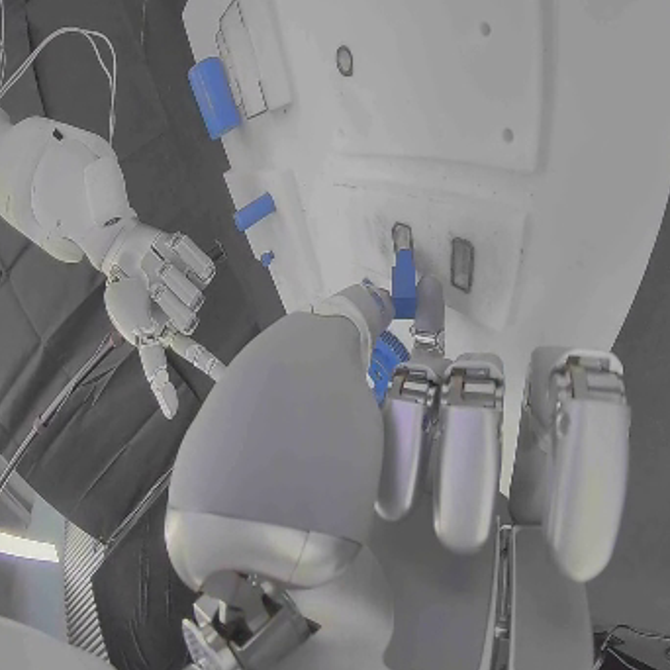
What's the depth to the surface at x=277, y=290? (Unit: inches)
16.1 inches
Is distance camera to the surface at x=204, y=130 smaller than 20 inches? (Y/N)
Y
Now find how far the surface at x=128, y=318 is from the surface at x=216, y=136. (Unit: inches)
6.3 inches
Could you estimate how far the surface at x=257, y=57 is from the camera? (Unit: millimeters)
133 millimeters
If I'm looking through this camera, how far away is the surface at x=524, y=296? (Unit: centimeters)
10.4 centimeters
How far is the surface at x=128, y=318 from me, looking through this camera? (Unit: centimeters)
20.8 centimeters
